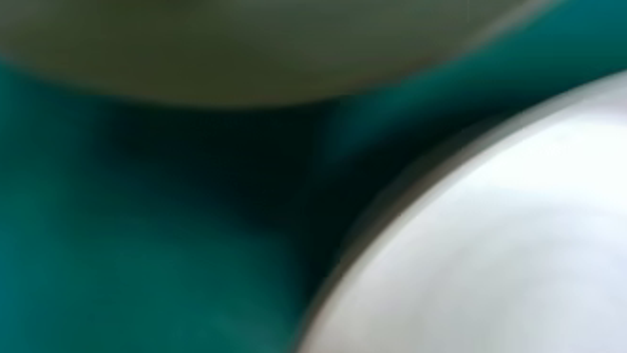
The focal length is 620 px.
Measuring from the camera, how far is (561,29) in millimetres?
118

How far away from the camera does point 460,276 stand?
0.12 meters

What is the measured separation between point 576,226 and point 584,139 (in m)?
0.02

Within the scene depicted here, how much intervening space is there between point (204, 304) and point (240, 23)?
5.7cm

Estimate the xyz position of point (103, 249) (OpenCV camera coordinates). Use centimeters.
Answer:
(-4.3, 1.5, 12.2)

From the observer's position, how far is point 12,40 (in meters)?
0.11

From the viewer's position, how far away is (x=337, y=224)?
0.12 m

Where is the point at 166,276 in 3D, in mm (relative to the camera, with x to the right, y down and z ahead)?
(-30, 20, 124)

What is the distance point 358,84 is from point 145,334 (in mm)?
67

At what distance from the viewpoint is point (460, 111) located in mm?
119

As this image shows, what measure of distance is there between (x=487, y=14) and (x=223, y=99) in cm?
5.2

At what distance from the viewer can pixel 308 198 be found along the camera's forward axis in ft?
0.40

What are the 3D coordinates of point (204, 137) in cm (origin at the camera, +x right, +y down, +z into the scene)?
(-2.1, -0.8, 11.9)

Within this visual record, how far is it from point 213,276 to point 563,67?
79 mm

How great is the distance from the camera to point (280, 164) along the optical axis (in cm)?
12.1

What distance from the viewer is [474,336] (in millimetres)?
125

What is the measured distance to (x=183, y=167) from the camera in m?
0.12

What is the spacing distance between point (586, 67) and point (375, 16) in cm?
4.1
